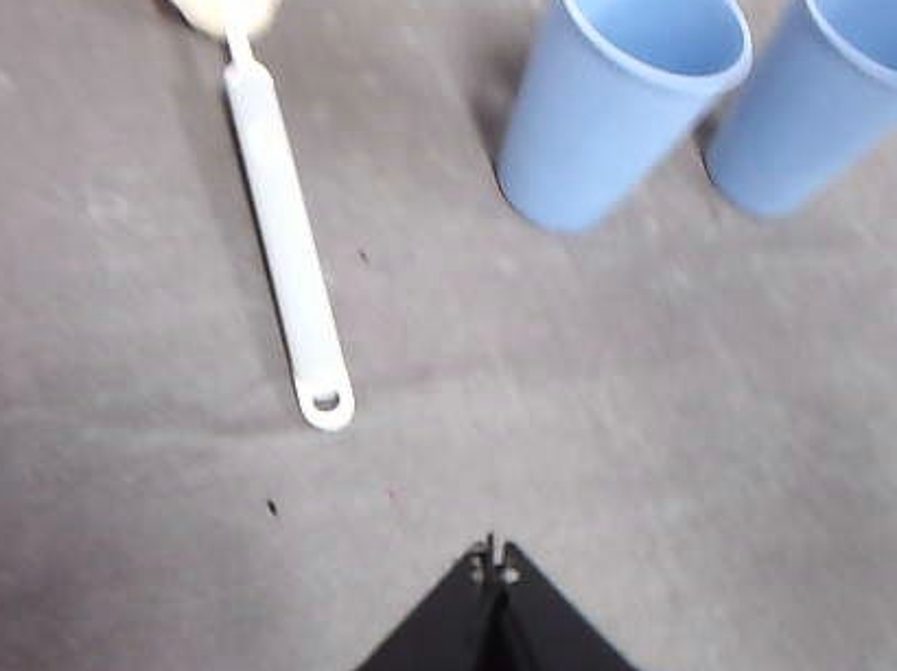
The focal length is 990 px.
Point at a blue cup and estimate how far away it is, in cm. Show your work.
Location: (823, 108)
Edges: (777, 32), (868, 149)
Apparent span = √((868 − 777)² + (149 − 32)²) = 148 px
Actual span ≈ 6.9 cm
Depth = focal length × actual span / apparent span = 990 × 6.9 / 148 = 46.2 cm
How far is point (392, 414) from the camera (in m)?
0.376
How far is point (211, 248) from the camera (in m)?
0.387
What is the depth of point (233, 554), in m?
0.328
